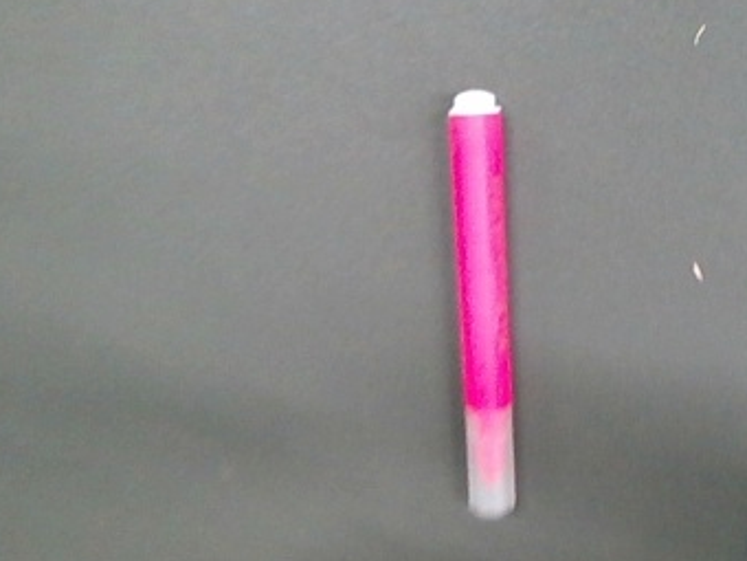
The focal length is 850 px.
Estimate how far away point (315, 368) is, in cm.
28.2
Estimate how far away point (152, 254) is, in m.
0.274
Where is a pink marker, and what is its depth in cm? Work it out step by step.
Position in the image: (473, 122)
Edge pixels: (475, 91), (489, 517)
Size in pixels = sqrt((489 - 475)**2 + (517 - 91)**2) = 426 px
Real size ~ 13.8 cm
Distance from the camera = focal length * real size / size in pixels = 850 * 13.8 / 426 = 27.5 cm
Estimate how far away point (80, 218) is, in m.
0.272
